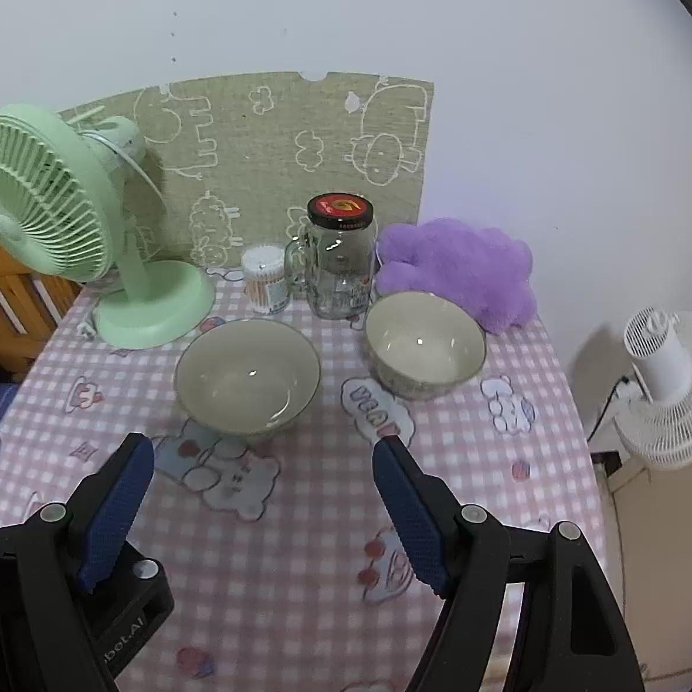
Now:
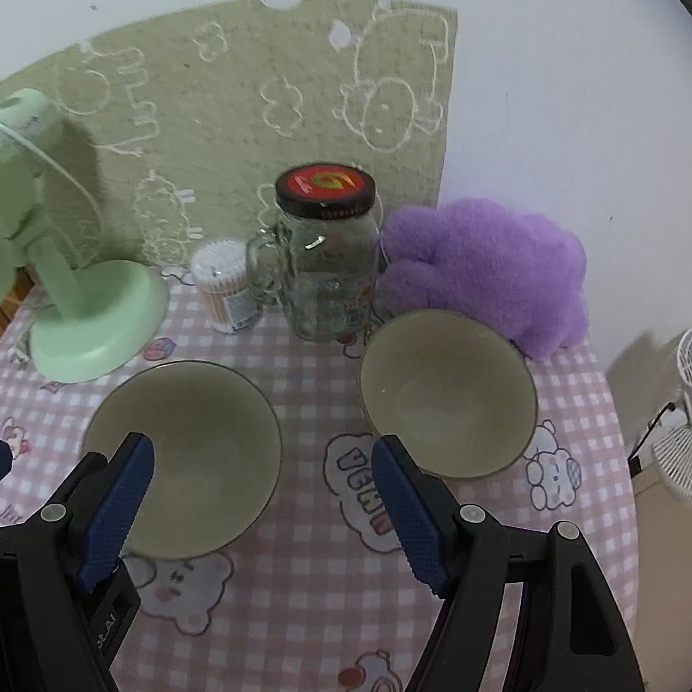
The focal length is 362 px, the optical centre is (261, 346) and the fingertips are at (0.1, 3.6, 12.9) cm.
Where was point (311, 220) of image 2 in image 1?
[331, 230]
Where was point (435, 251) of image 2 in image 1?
[415, 255]
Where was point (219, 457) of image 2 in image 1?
[271, 385]
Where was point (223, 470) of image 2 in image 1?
[275, 393]
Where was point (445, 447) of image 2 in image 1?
[422, 369]
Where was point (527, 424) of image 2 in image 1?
[478, 358]
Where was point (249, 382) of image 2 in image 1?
[299, 333]
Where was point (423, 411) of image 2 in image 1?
[409, 354]
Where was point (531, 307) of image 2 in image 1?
[485, 292]
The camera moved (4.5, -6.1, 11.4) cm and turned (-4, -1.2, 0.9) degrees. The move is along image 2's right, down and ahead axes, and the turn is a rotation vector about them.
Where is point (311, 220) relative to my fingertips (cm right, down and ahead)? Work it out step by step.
Same point in image 1: (331, 230)
Lens distortion: too large to triangulate
Depth ≈ 22.5 cm
Right of the camera ≈ 3.2 cm
Down from the camera ≈ -8.2 cm
Offset = (right, down, depth) − fingertips = (3.2, -8.2, 22.5) − (0.1, 3.6, 12.9) = (3.1, -11.8, 9.6) cm
Between the fingers? no
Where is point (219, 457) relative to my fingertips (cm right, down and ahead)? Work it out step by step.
Same point in image 1: (271, 385)
Lens distortion: small
Without the rotation = (271, 385) rotated by (4, 1.2, -0.9) degrees = (279, 359)
Shift in y = 359 − 457 = -98 px
Pixels from centre = 359 − 346 = 13 px
Depth = (focal length × move down − pixels from centre × move ahead) ÷ shift = (362 × (-6.1) − 13 × 11.4) ÷ (-98) = (-2208.2 − 148.2) ÷ (-98) = -2356.4 ÷ (-98) = 24.0 cm
Right of the camera ≈ -3.0 cm
Down from the camera ≈ 7.6 cm
Offset = (right, down, depth) − fingertips = (-3.0, 7.6, 24.0) − (0.1, 3.6, 12.9) = (-3.1, 4.0, 11.1) cm
Between the fingers? no
